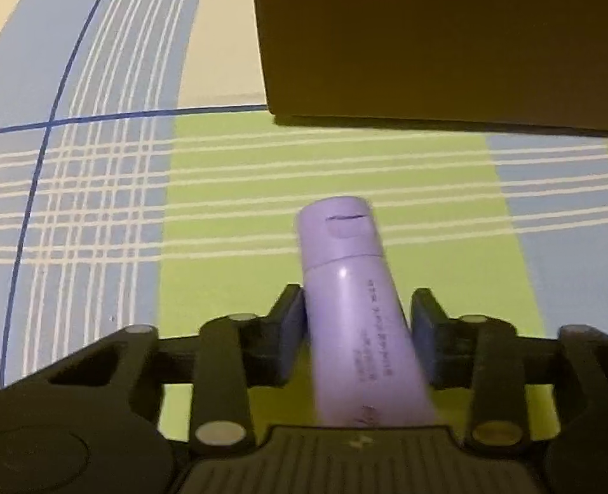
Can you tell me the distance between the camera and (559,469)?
0.051 metres

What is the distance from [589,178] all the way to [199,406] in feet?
0.662

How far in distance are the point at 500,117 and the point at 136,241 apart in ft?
0.554

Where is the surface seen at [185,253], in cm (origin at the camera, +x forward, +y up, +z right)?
(18.7, -0.3, -4.8)

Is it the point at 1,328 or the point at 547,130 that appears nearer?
the point at 1,328

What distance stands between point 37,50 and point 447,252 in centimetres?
25.8

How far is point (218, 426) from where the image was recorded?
68 mm

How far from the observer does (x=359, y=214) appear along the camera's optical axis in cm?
15.5

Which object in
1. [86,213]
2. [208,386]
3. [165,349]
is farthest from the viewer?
[86,213]

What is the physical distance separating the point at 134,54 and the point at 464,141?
0.587ft

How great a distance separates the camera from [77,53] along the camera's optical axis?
23.6 centimetres

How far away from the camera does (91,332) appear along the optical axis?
0.173 metres

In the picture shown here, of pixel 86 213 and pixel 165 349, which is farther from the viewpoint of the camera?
pixel 86 213

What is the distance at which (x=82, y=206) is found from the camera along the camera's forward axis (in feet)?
0.644

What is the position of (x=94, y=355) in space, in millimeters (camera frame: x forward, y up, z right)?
(89, -23, -43)

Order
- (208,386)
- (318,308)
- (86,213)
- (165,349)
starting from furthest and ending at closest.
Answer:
1. (86,213)
2. (318,308)
3. (165,349)
4. (208,386)

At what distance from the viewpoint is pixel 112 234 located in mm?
191

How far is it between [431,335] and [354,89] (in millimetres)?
115

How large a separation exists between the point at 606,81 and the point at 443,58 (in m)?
0.078

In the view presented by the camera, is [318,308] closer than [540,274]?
Yes

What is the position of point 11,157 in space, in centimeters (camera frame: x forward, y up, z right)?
(20.8, 4.0, -15.2)

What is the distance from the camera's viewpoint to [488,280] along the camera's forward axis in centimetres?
17.7

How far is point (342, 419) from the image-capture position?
124mm
